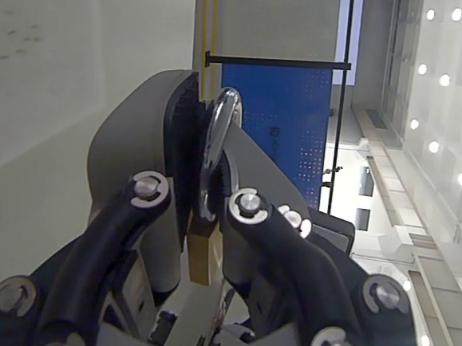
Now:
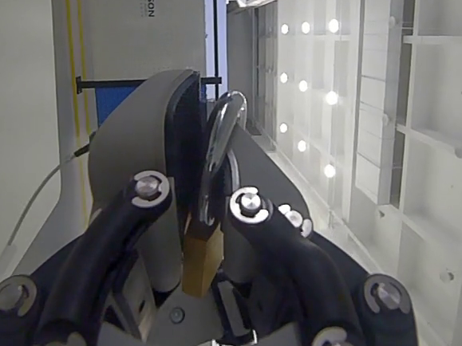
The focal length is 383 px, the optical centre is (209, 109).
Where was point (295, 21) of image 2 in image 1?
[445, 7]
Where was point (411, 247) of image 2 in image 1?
out of view
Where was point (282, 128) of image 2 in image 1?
[413, 125]
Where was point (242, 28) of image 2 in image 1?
[380, 11]
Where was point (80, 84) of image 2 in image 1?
[208, 58]
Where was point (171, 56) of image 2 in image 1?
[300, 37]
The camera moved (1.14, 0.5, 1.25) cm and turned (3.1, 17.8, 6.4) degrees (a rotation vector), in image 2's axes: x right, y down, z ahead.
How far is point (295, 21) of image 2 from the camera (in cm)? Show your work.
In image 1: (445, 7)
Lens distortion: too large to triangulate
Depth by eye ≈ 734.9 cm
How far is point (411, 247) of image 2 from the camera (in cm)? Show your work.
In image 1: out of view, so can't triangulate
Depth by eye ≈ 534.4 cm
